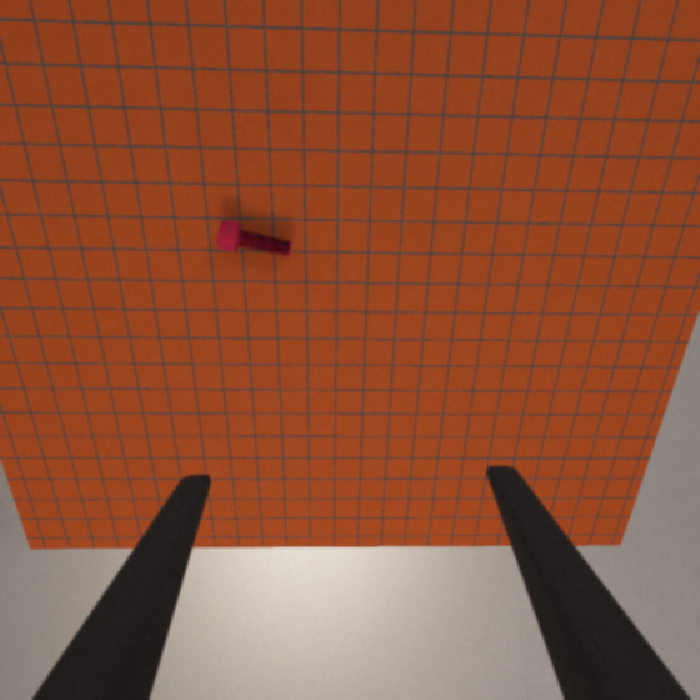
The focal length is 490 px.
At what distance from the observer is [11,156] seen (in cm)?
24.7

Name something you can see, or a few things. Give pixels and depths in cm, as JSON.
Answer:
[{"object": "bolt", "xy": [250, 240], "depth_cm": 25.6}]

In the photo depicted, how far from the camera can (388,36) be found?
23.0cm

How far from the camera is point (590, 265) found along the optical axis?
0.279 m

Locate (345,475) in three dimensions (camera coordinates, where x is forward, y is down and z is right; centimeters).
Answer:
(33.5, 8.6, -0.3)

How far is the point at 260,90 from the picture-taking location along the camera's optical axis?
9.36 inches

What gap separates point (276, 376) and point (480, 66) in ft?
0.655

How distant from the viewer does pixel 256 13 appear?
0.738ft

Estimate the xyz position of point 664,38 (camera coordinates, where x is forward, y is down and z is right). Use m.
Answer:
(0.233, -0.149, 0.150)

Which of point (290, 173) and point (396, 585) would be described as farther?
point (396, 585)

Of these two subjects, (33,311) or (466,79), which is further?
(33,311)

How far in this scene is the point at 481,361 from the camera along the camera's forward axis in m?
0.302

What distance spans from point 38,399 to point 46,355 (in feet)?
0.107

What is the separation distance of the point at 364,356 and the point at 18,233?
0.202 metres

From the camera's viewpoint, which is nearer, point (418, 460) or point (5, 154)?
point (5, 154)

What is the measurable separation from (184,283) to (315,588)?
0.837 feet

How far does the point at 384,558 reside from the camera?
36.9 cm

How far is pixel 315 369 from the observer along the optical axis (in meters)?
0.301
